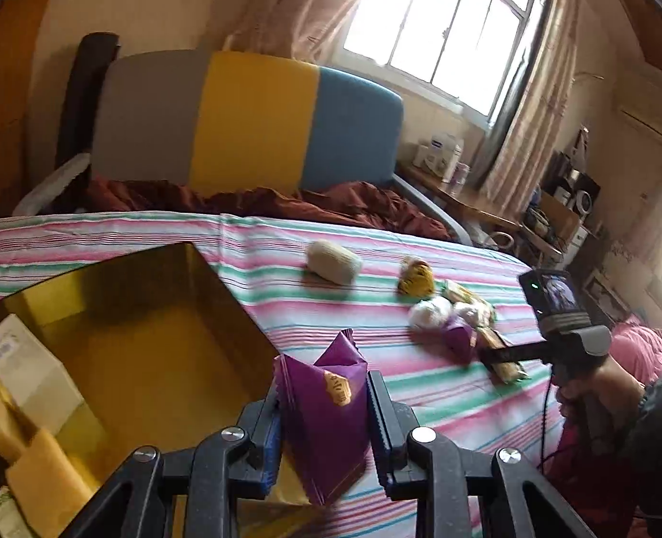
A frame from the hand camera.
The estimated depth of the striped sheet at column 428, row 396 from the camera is 0.274 metres.
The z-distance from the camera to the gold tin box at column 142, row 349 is 0.224 metres.
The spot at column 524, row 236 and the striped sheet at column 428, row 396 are 1.774 metres apart.
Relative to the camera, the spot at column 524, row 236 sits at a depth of 1.589 metres.
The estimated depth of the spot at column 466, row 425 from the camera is 0.251 metres.
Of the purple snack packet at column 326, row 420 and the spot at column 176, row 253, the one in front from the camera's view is the purple snack packet at column 326, row 420.
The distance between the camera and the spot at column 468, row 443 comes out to 0.232 metres.
